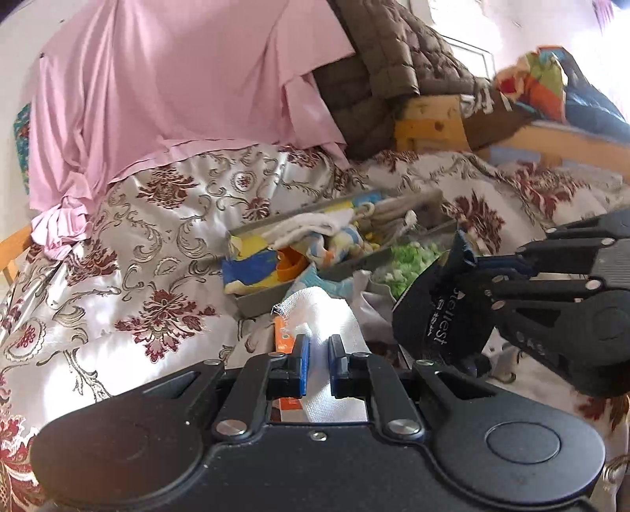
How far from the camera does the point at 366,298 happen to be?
0.277 m

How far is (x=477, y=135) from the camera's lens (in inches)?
21.87

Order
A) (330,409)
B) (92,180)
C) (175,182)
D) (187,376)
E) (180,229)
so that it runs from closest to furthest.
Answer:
(187,376) < (330,409) < (180,229) < (175,182) < (92,180)

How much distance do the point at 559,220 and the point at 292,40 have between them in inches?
36.58

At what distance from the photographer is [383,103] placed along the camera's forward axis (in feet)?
2.458

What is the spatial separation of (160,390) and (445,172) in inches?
25.41

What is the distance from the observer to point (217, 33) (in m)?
0.803

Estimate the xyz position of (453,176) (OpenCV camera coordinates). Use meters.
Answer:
(0.285, -0.201, 0.553)

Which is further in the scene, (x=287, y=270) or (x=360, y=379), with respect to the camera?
(x=287, y=270)

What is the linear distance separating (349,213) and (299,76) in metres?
0.614

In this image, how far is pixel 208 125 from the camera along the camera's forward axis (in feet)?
2.980

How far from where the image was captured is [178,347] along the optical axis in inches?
11.91

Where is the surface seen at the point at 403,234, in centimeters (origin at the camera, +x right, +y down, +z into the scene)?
(11.2, -5.0, 37.6)

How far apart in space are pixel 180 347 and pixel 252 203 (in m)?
0.407

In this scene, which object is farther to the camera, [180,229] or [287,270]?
[180,229]

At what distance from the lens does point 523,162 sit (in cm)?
42.0

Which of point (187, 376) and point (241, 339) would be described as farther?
point (241, 339)

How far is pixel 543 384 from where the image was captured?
0.204 meters

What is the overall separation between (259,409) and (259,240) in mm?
520

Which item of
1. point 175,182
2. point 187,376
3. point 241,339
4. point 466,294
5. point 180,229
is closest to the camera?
point 187,376

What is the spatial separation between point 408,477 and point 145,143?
1098mm

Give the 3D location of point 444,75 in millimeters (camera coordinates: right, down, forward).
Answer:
(412, -645, 743)

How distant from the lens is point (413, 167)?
2.058ft
